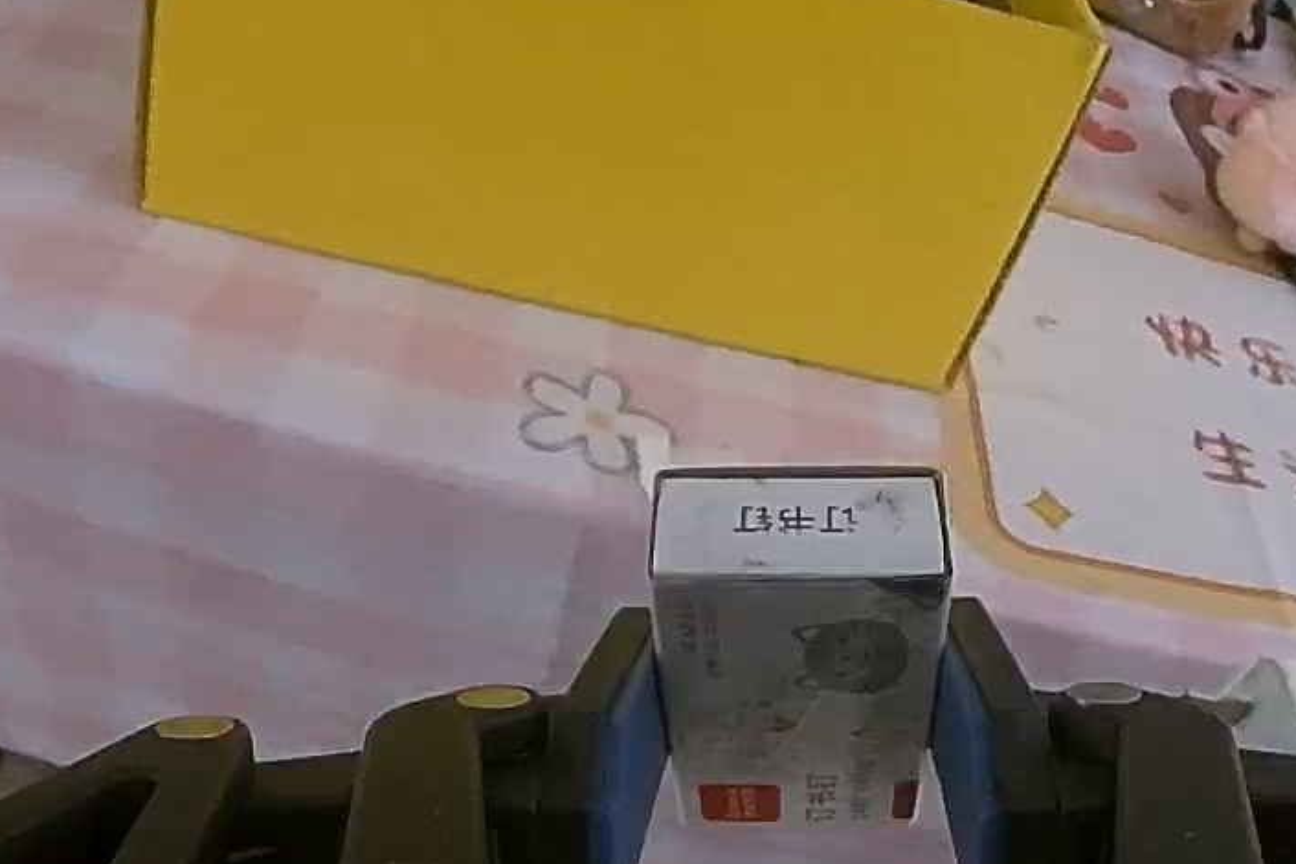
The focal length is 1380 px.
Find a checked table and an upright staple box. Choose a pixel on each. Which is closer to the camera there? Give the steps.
Checked table: at (74, 398), depth ≈ 30.0 cm
Upright staple box: at (799, 641), depth ≈ 12.0 cm
Depths: 12.0 < 30.0
Answer: upright staple box
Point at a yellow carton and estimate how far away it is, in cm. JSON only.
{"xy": [588, 123], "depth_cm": 33.4}
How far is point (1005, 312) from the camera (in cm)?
44.6
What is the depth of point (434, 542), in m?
0.32
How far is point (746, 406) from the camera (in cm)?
36.4
